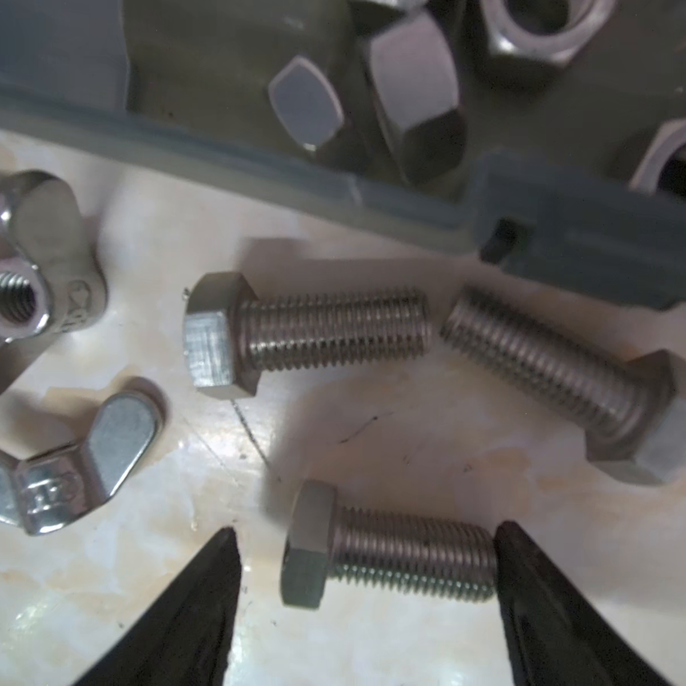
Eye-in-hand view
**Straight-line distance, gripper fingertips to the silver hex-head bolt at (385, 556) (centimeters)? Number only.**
0.6

